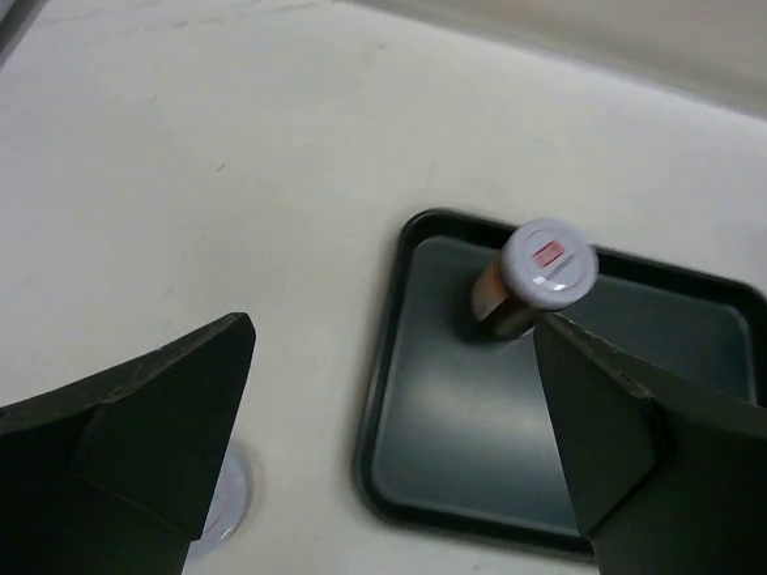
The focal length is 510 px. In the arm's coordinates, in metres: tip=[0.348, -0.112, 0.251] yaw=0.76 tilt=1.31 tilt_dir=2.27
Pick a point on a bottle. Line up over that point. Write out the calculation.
Bottle: pixel (544, 268)
Spot straight below the gripper: (336, 427)
Gap right in the image ≈ 0.122 m
Gap up in the image ≈ 0.089 m
Image right, in the arm's axes = (cos(yaw), sin(yaw)) = (cos(0.76), sin(0.76)) = (0.725, 0.689)
Image up, in the arm's axes = (-sin(yaw), cos(yaw)) = (-0.689, 0.725)
Move = gap right × image right + gap up × image up = 0.122 × (0.725, 0.689) + 0.089 × (-0.689, 0.725) = (0.027, 0.149) m
New position = tip + move = (0.348, -0.112) + (0.027, 0.149) = (0.375, 0.037) m
Distance to move = √(0.027² + 0.149²) = 0.151 m
Already lined up (within 0.02 m)? 0.151 ≥ 0.02, so no
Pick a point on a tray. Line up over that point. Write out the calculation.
Tray: pixel (457, 458)
Spot straight below the gripper: (336, 427)
Gap right in the image ≈ 0.089 m
Gap up in the image ≈ -0.020 m
Image right, in the arm's axes = (cos(yaw), sin(yaw)) = (cos(0.76), sin(0.76)) = (0.725, 0.689)
Image up, in the arm's axes = (-sin(yaw), cos(yaw)) = (-0.689, 0.725)
Move = gap right × image right + gap up × image up = 0.089 × (0.725, 0.689) + (-0.020) × (-0.689, 0.725) = (0.078, 0.047) m
New position = tip + move = (0.348, -0.112) + (0.078, 0.047) = (0.426, -0.065) m
Distance to move = √(0.078² + 0.047²) = 0.091 m
Already lined up (within 0.02 m)? 0.091 ≥ 0.02, so no
